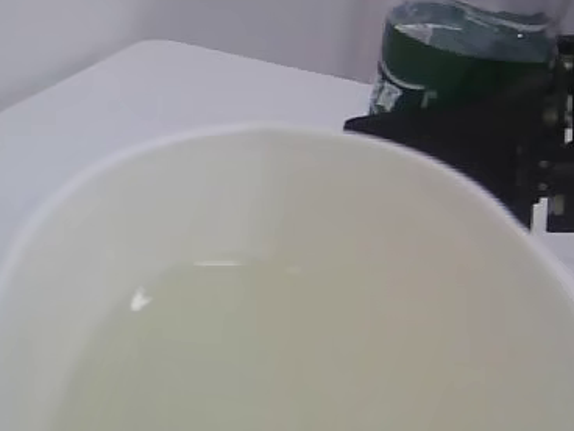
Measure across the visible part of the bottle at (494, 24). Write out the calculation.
Actual size: about 5.8 cm
Opposite edges: (386, 24), (557, 24)
Size in pixels = 557 - 386 = 171 px
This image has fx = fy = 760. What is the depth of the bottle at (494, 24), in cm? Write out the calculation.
Distance = focal length * actual size / size in pixels = 760 * 5.8 / 171 = 25.8 cm
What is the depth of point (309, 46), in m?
1.21
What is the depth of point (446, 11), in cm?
26.4
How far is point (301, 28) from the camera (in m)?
1.14
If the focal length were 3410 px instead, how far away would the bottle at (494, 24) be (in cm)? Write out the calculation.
Distance = focal length * actual size / size in pixels = 3410 * 5.8 / 171 = 115.7 cm
